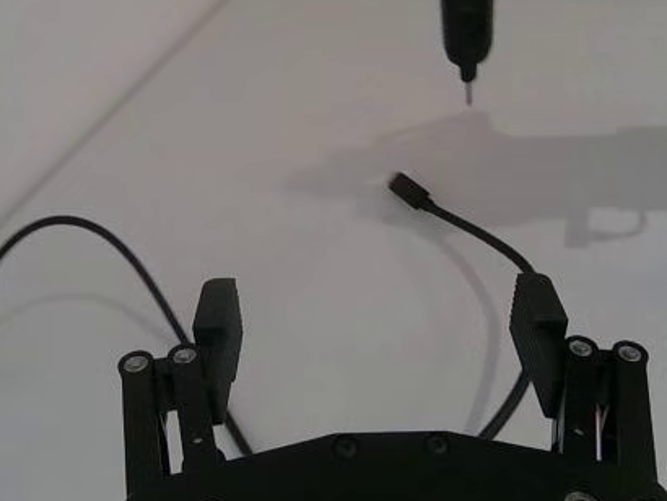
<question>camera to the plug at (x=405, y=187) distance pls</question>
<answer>41 centimeters</answer>
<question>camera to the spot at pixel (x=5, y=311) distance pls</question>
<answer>42 centimeters</answer>
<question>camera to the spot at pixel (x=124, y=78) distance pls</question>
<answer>56 centimeters</answer>
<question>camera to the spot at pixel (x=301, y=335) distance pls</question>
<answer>36 centimeters</answer>
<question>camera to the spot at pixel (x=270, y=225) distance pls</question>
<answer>42 centimeters</answer>
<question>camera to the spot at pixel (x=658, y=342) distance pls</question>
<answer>30 centimeters</answer>
